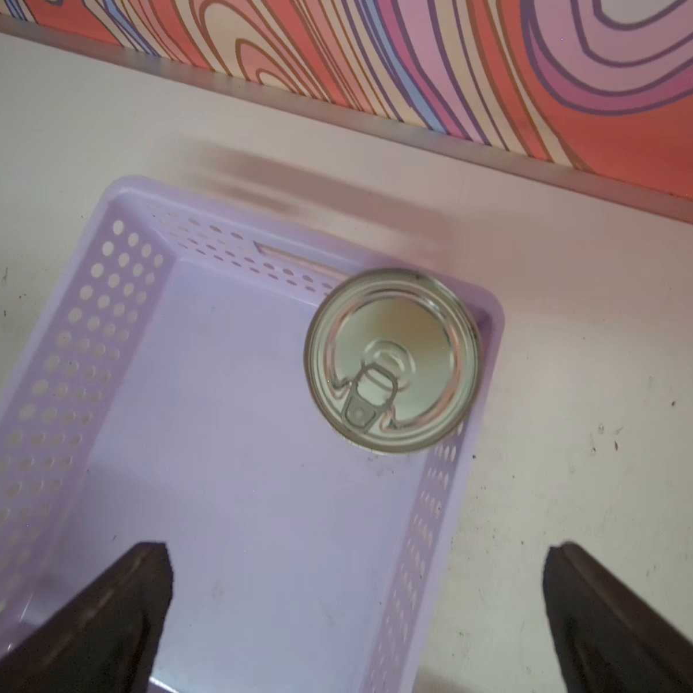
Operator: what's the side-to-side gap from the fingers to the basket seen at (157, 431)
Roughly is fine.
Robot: To line the gripper up with the basket seen at (157, 431), it needs to move 16 centimetres left.
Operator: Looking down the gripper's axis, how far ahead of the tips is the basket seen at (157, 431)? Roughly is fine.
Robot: Along where the gripper points, the separation between its tips and the basket seen at (157, 431) is 17 centimetres.
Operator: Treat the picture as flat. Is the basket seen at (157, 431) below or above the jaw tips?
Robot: In the picture, the basket seen at (157, 431) is above the jaw tips.
